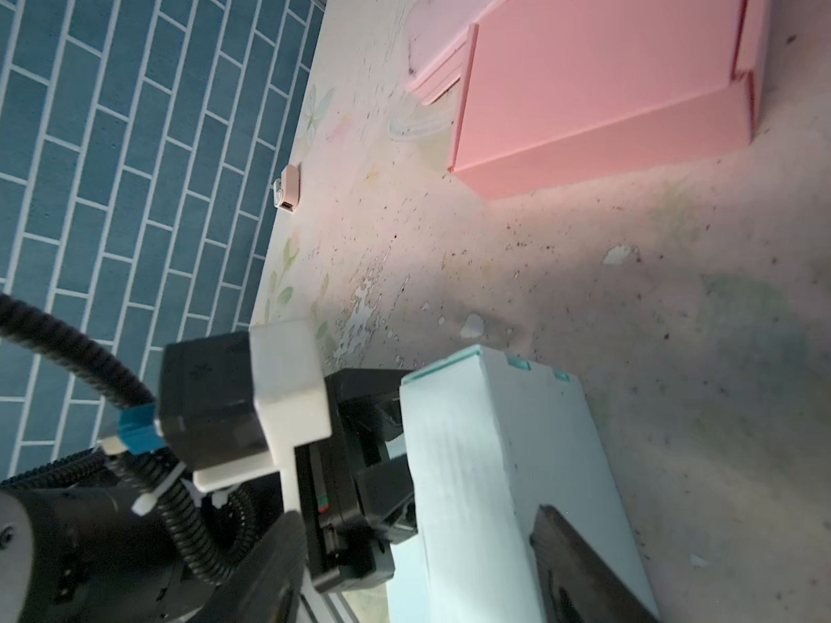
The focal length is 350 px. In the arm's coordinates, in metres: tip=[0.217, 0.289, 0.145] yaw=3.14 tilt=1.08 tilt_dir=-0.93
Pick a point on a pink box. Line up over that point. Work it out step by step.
Pink box: pixel (604, 87)
Spot straight below the gripper: (472, 515)
Error right in the image ≈ 0.048 m
Error up in the image ≈ 0.174 m
Image right, in the arm's axes = (cos(yaw), sin(yaw)) = (cos(3.14), sin(3.14)) = (-1.000, 0.002)
Image up, in the arm's axes = (-sin(yaw), cos(yaw)) = (-0.002, -1.000)
Move = error right × image right + error up × image up = 0.048 × (-1.000, 0.002) + 0.174 × (-0.002, -1.000) = (-0.048, -0.174) m
Goal = tip + move = (0.217, 0.289) + (-0.048, -0.174) = (0.169, 0.115) m
Distance to move = √((-0.048)² + (-0.174)²) = 0.180 m
Lined up before moving (within 0.02 m)? 0.180 ≥ 0.02, so no
